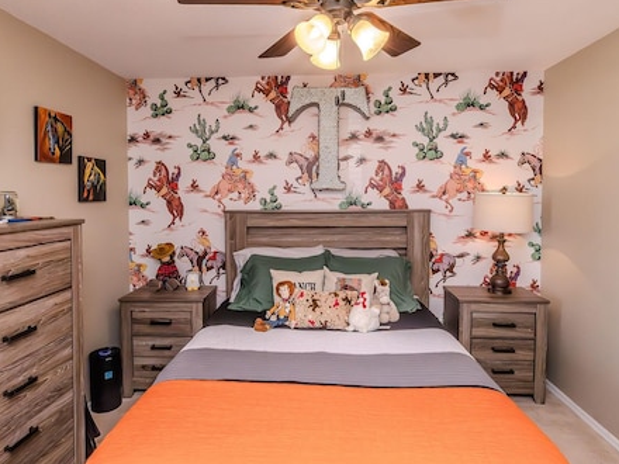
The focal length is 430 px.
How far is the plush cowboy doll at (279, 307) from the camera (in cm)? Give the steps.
Endpoints: (292, 281), (262, 332)
Real span ≈ 36.2 cm
Apparent span = √((292 − 262)² + (332 − 281)²) = 59 px
Depth = focal length × real span / apparent span = 430 × 36.2 / 59 = 263.8 cm
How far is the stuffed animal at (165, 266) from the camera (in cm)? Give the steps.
Endpoints: (162, 242), (171, 289)
Real span ≈ 36.9 cm
Apparent span = √((171 − 162)² + (289 − 242)²) = 48 px
Depth = focal length × real span / apparent span = 430 × 36.9 / 48 = 330.6 cm
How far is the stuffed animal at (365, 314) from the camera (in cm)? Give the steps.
Endpoints: (363, 290), (363, 333)
Real span ≈ 24.2 cm
Apparent span = 333 − 290 = 43 px
Depth = focal length × real span / apparent span = 430 × 24.2 / 43 = 242.0 cm
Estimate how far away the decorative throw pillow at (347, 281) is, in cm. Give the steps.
Endpoints: (324, 281), (375, 285)
Real span ≈ 33.3 cm
Apparent span = √((375 − 324)² + (285 − 281)²) = 51 px
Depth = focal length × real span / apparent span = 430 × 33.3 / 51 = 280.8 cm
